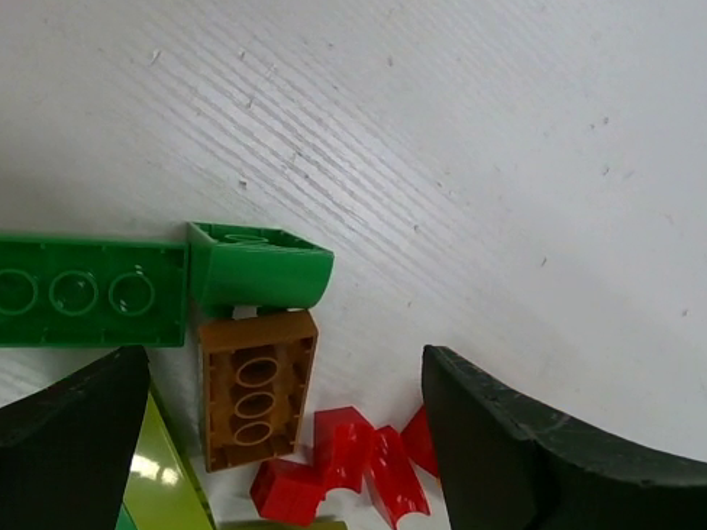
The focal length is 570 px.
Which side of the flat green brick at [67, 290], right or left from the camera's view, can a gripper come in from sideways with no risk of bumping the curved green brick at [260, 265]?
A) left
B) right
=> A) left
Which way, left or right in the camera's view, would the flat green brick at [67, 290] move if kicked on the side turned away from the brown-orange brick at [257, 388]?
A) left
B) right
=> B) right
